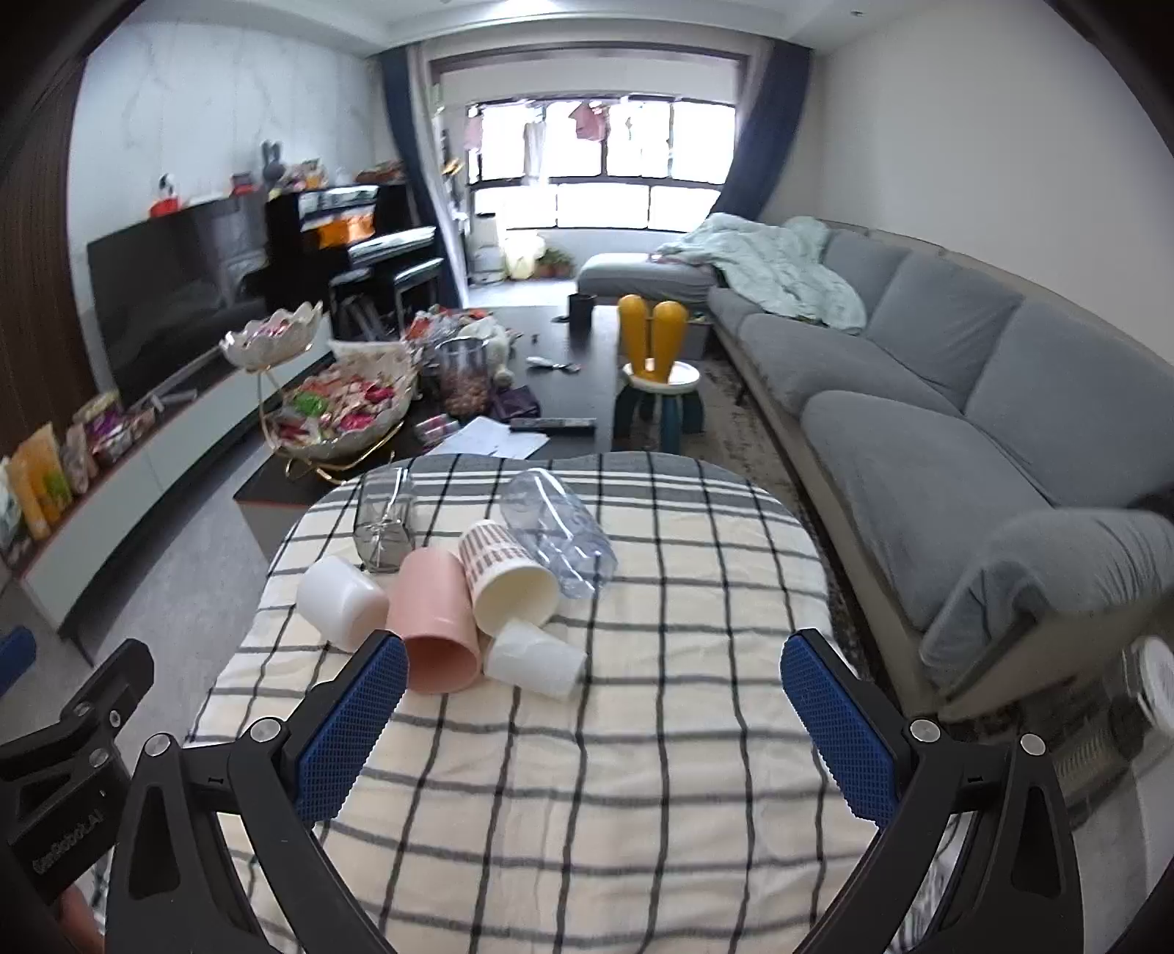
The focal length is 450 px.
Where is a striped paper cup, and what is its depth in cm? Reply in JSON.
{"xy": [511, 577], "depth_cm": 33.1}
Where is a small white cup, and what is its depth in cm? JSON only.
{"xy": [533, 661], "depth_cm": 29.9}
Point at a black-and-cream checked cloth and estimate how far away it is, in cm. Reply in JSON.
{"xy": [588, 771], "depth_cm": 27.1}
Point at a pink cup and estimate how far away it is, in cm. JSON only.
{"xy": [434, 621], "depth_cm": 28.8}
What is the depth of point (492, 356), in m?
0.968
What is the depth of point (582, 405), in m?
0.891
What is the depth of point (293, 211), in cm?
155.4
